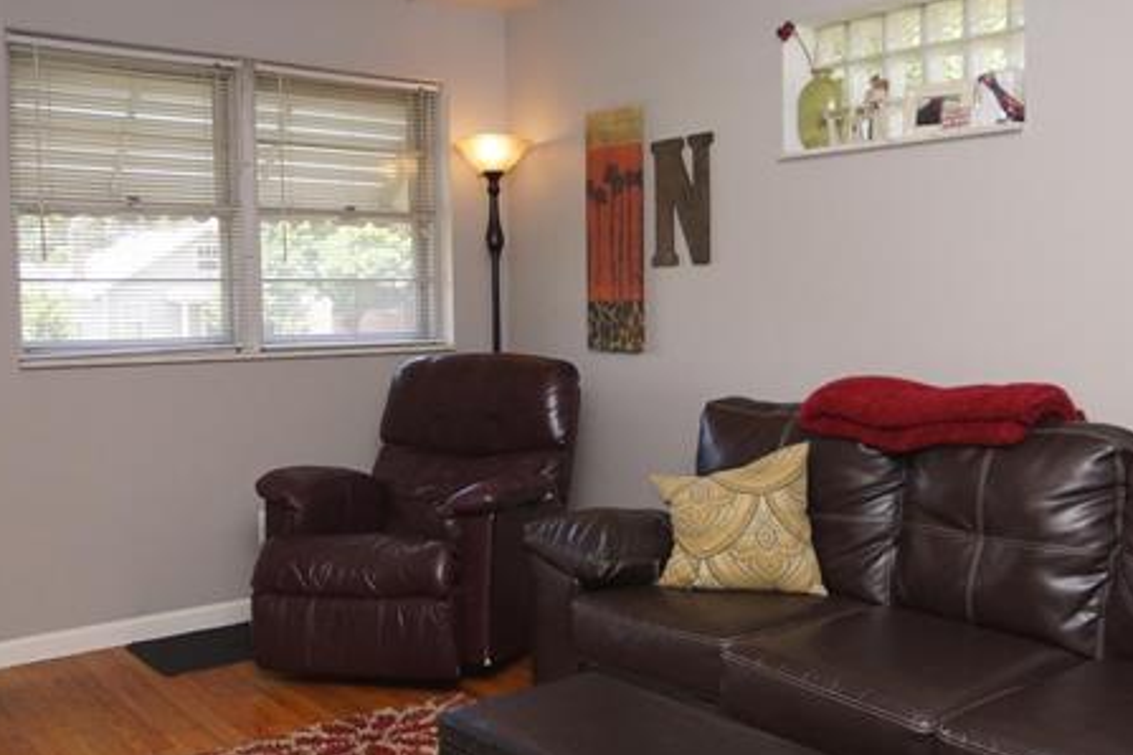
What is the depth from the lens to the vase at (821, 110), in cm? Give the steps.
Edge pixels: (821, 70), (821, 149)
True size parallel to the image plane ~ 26.0 cm
Size in the image = 149 - 70 = 79 px
Focal length ~ 1150 px
Distance from the camera = focal length * true size / size in the image = 1150 * 26.0 / 79 = 378.5 cm
